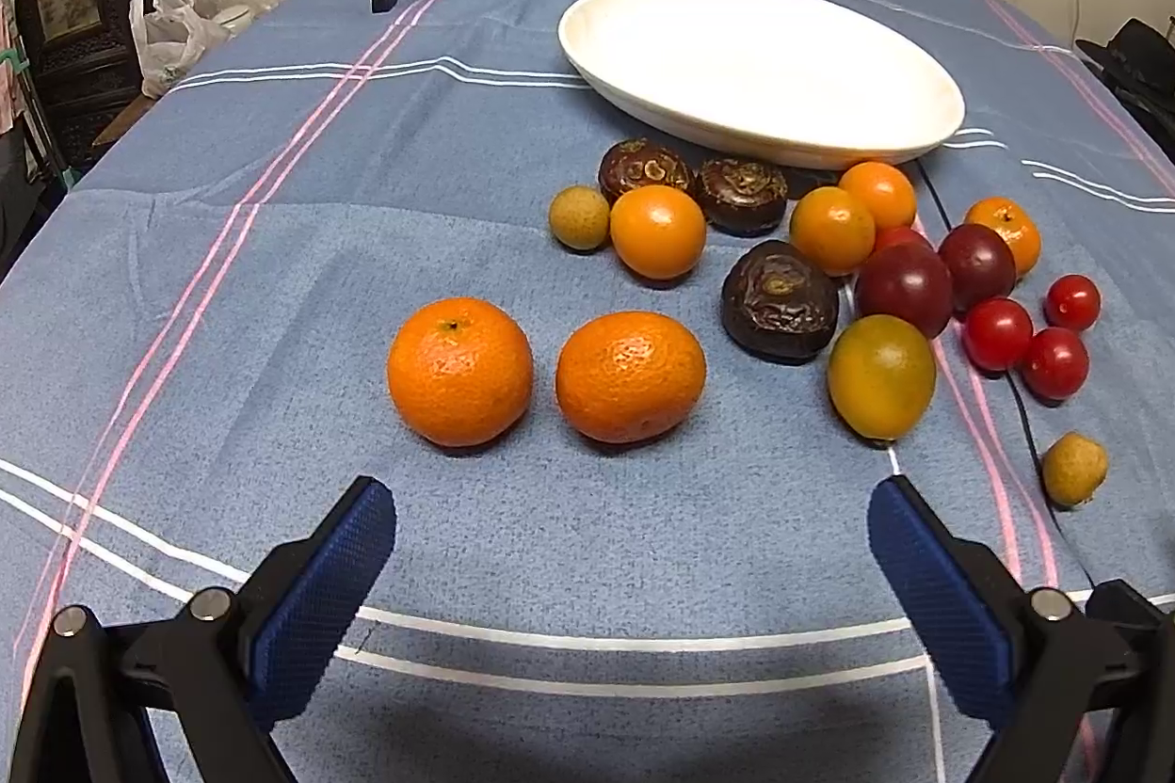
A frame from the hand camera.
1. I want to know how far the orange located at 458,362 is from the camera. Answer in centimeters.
The camera is separated from the orange located at 458,362 by 15.6 centimetres.
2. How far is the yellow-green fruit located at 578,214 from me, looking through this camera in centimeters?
The depth of the yellow-green fruit located at 578,214 is 22.4 centimetres.
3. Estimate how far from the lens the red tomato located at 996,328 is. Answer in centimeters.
Looking through the camera, the red tomato located at 996,328 is about 19.9 centimetres away.
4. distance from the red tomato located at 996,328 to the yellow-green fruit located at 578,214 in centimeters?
distance from the red tomato located at 996,328 to the yellow-green fruit located at 578,214 is roughly 17.5 centimetres
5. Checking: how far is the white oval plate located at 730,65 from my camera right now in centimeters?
The distance between the camera and the white oval plate located at 730,65 comes out to 35.3 centimetres.
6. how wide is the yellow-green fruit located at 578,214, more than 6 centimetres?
no
